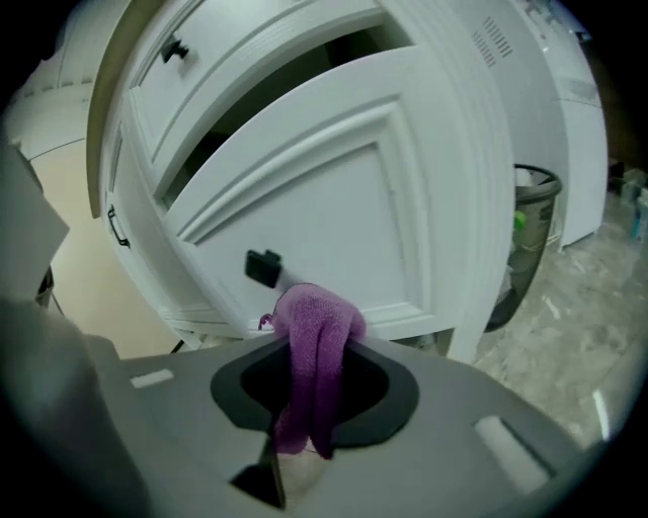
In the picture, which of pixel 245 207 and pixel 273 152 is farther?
pixel 245 207

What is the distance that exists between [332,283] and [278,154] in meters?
0.107

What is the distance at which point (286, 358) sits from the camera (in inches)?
3.13

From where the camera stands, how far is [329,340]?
82 mm

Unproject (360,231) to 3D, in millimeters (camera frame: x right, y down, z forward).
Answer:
(26, -17, 104)

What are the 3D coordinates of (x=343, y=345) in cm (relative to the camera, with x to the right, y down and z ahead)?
(1.2, 5.3, 8.2)

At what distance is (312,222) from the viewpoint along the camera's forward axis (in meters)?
0.109

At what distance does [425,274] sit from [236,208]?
160 mm

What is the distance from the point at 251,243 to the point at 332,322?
0.098 meters

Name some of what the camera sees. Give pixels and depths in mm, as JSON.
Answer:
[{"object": "black knob", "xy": [261, 266], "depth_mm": 131}]

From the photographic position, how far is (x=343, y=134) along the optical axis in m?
0.072

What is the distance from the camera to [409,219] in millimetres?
89

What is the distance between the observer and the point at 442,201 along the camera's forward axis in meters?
0.077

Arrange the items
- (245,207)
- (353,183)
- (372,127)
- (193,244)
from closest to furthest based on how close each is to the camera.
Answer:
(372,127), (353,183), (245,207), (193,244)

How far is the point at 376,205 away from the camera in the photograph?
93 mm

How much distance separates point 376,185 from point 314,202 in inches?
1.64

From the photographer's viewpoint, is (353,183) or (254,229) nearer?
(353,183)

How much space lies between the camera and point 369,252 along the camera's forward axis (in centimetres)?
11.0
